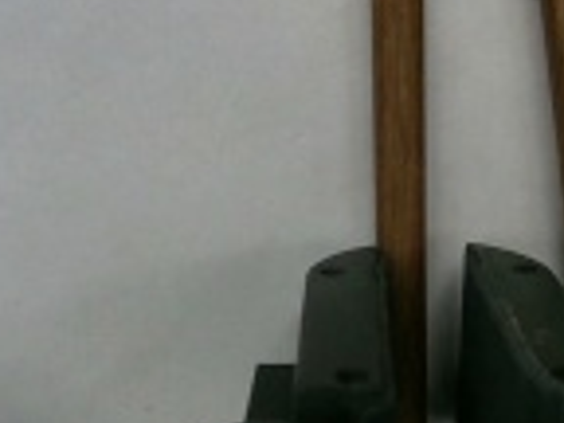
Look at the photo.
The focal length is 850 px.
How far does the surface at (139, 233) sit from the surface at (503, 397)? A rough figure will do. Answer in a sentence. The straight-line distance between the surface at (503, 397) and the surface at (139, 233) is 5 centimeters.
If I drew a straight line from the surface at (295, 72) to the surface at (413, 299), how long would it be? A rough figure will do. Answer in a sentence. The distance separating the surface at (295, 72) and the surface at (413, 299) is roughly 3 centimeters.
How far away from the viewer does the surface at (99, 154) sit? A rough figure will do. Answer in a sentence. The z-distance from the camera to the surface at (99, 154) is 11 centimeters.
